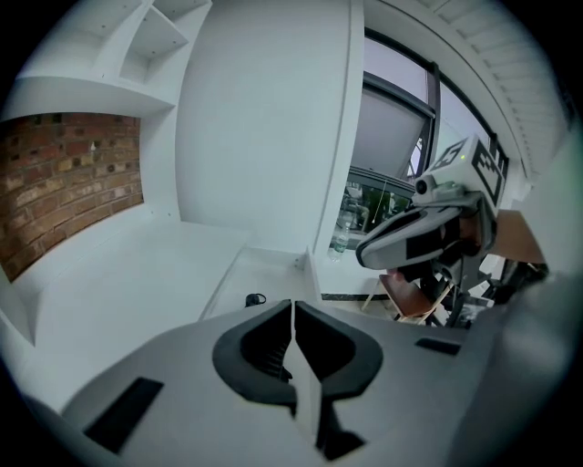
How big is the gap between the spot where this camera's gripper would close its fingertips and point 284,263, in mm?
474

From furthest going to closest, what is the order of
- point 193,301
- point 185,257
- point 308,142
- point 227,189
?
point 227,189
point 308,142
point 185,257
point 193,301

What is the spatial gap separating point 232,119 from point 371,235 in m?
0.921

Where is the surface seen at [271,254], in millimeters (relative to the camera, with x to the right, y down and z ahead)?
(-83, 89, 563)

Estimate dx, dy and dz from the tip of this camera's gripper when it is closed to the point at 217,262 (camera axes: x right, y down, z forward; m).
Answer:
(-0.218, 0.029, 0.250)

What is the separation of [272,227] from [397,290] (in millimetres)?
1011

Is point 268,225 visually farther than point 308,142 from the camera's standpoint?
Yes

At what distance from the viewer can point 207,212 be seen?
2.813ft

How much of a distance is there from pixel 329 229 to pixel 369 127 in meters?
1.013

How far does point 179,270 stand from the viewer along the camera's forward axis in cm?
30.1

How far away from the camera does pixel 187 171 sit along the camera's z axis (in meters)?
0.731

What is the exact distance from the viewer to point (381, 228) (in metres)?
0.135

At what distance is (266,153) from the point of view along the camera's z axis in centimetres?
71.8

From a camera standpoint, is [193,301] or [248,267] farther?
[248,267]

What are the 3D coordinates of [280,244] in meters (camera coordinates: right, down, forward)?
(-0.079, 0.082, 0.977)

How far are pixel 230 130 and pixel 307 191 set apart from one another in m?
0.593

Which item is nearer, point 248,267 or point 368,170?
point 248,267

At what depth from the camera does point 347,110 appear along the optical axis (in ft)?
1.970

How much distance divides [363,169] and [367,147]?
0.269m

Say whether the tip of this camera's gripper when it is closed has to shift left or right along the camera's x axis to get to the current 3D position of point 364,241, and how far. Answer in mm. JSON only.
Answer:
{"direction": "right", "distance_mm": 68}

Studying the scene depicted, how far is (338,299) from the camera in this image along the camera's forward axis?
4.047 feet

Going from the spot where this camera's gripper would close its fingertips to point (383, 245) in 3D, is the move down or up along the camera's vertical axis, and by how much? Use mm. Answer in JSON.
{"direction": "up", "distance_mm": 43}

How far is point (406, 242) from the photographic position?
9.6cm

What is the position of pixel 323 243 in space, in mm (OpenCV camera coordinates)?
(235, 75, 963)

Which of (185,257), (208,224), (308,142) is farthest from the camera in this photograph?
(208,224)

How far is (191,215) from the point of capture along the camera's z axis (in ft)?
2.832

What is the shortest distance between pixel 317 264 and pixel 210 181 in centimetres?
94.9
